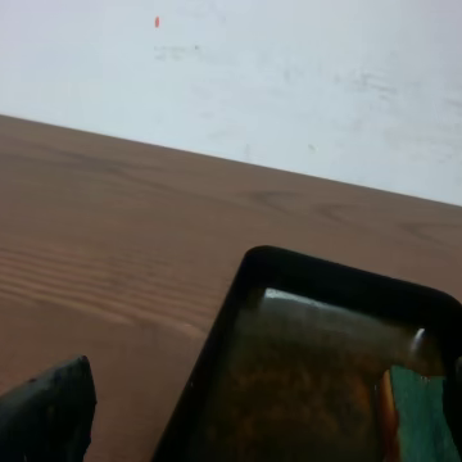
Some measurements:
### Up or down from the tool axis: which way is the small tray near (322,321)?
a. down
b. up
a.

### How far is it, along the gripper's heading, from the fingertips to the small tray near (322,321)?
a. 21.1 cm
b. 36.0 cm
a.

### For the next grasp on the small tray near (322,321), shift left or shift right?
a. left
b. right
b.

